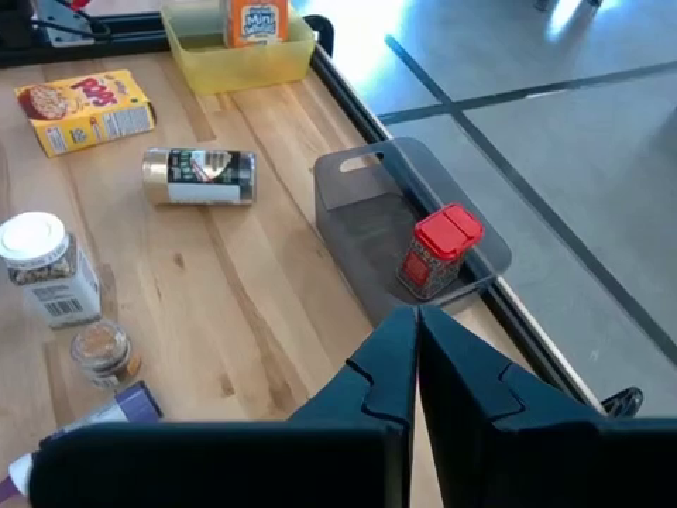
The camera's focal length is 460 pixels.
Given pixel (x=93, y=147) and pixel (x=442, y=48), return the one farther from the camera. pixel (x=442, y=48)
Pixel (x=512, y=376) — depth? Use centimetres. 6.8cm
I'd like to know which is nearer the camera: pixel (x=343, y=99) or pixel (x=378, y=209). pixel (x=378, y=209)
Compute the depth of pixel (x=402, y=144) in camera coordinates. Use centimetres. 51.8cm
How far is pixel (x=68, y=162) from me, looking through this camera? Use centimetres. 54.4cm
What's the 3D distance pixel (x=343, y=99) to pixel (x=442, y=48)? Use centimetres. 210.2cm
